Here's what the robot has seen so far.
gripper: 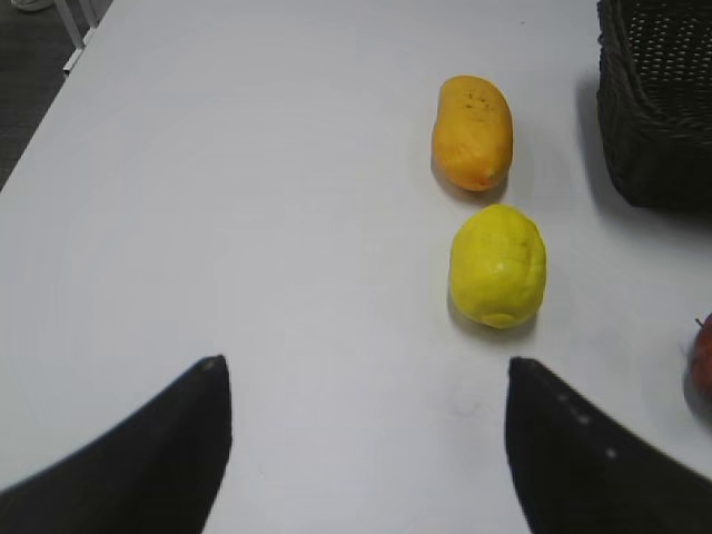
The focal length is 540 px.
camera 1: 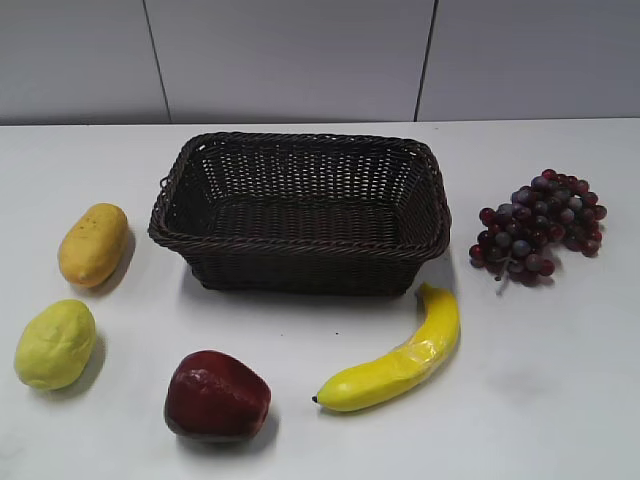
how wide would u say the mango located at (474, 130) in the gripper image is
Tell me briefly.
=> It's about 6.6 centimeters across.
